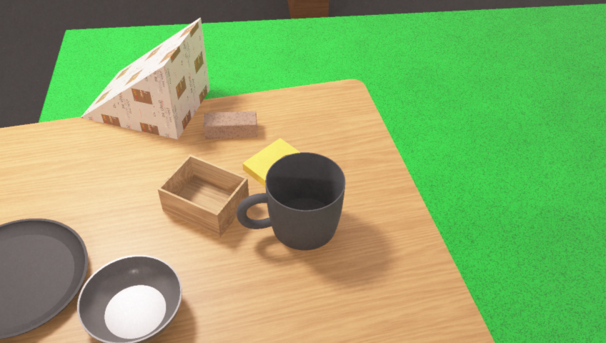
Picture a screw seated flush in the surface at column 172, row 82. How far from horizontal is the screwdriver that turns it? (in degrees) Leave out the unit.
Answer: 0
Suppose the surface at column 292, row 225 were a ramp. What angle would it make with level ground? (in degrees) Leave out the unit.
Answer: 88
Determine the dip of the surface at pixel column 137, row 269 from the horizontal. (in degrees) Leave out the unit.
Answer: 52
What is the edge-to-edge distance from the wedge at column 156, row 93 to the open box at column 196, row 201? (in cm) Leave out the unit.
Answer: 6.8
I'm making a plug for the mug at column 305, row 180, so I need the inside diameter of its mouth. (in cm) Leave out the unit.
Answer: 7.6
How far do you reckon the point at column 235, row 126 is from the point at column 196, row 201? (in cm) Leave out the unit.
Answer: 11.0
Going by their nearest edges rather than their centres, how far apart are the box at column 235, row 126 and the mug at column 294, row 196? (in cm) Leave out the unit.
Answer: 10.7
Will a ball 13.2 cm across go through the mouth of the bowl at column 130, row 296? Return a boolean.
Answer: false
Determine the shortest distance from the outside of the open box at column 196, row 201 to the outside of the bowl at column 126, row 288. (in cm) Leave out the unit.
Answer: 6.6
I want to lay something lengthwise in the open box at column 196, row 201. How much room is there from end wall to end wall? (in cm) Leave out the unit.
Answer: 6.9
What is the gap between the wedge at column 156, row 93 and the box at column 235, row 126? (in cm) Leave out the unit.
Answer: 2.3
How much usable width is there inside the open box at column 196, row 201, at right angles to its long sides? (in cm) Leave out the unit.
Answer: 5.3
